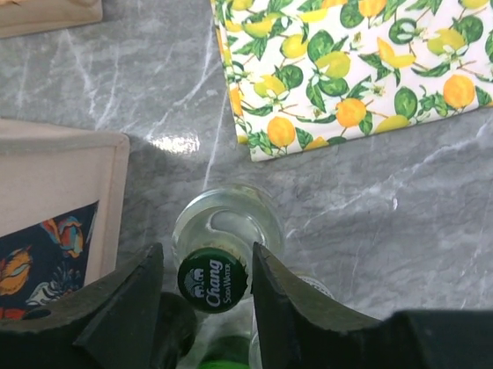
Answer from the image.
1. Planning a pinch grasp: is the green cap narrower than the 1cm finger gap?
no
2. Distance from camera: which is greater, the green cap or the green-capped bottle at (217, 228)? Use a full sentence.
Comparing the green-capped bottle at (217, 228) and the green cap, the more distant object is the green-capped bottle.
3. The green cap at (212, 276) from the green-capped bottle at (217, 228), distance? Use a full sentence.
The distance separating the green cap at (212, 276) and the green-capped bottle at (217, 228) is roughly 3.8cm.
